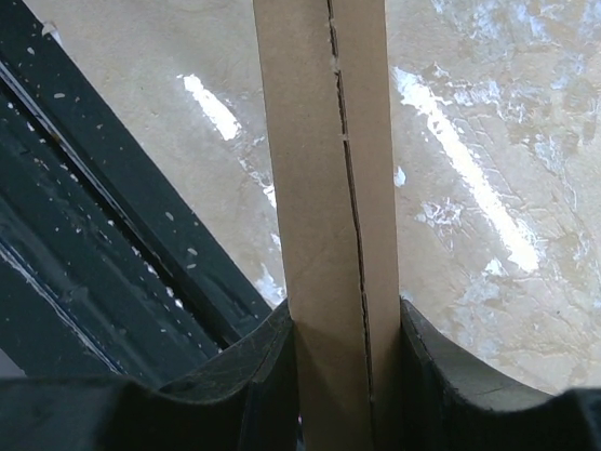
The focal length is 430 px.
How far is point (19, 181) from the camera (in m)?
0.24
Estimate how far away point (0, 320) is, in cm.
25.7
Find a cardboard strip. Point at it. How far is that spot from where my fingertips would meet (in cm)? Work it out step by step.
Where the fingertips would meet: at (350, 304), depth ≈ 14.9 cm
Cardboard strip: at (320, 36), depth ≈ 10.0 cm
Forward = object depth - fingertip depth = 10.0 - 14.9 = -4.9 cm
Right of the fingertips ≈ -0.7 cm
Down from the fingertips ≈ -6.9 cm
Distance = √(forward² + right² + down²) = √((-4.9)² + (-0.7)² + (-6.9)²) = 8.5 cm
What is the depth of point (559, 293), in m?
0.25
